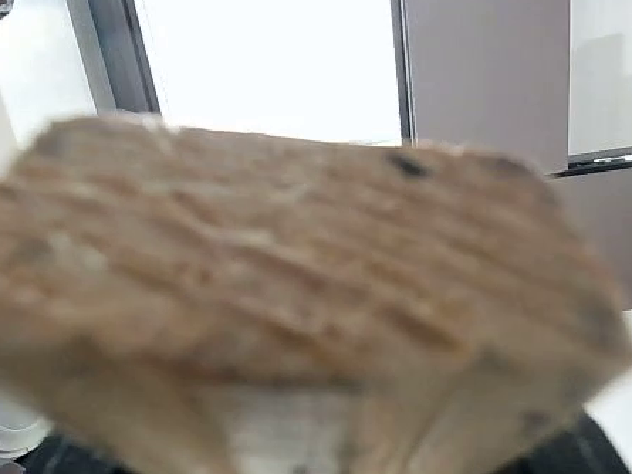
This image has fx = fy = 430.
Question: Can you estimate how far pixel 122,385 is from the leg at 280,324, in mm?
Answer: Close to 18 mm.

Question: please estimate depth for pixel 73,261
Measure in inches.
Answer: 1.9 in or so.

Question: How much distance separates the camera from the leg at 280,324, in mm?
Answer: It's about 44 mm away.

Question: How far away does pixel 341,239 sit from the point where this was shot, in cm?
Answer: Around 4.9 cm.

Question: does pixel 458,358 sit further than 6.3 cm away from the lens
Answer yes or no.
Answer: no

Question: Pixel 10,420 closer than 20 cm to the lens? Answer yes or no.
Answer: no

